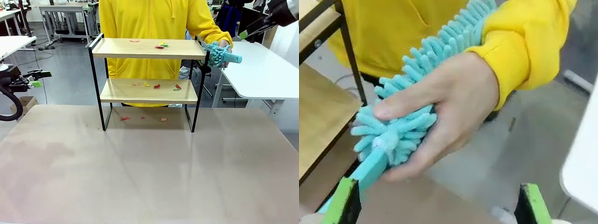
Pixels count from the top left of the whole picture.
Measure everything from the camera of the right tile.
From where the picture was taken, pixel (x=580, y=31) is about 197.9 centimeters away.
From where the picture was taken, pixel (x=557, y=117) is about 164.1 centimeters away.
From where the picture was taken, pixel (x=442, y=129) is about 25.4 centimeters away.
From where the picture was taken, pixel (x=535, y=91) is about 169.5 centimeters away.
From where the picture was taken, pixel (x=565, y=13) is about 35.0 centimeters away.
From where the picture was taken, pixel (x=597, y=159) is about 60.9 centimeters away.
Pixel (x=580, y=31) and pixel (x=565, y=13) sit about 187.6 centimeters from each other.
